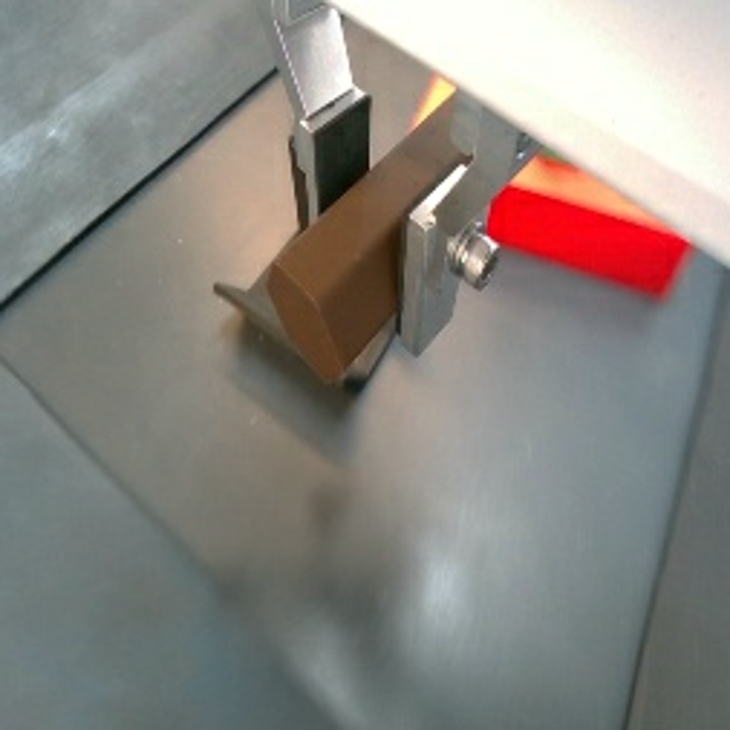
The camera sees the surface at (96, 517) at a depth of 26.4 cm.
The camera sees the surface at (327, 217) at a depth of 12.7 cm.
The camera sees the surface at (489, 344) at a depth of 35.1 cm.
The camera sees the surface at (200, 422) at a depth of 32.4 cm.
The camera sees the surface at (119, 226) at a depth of 42.3 cm.
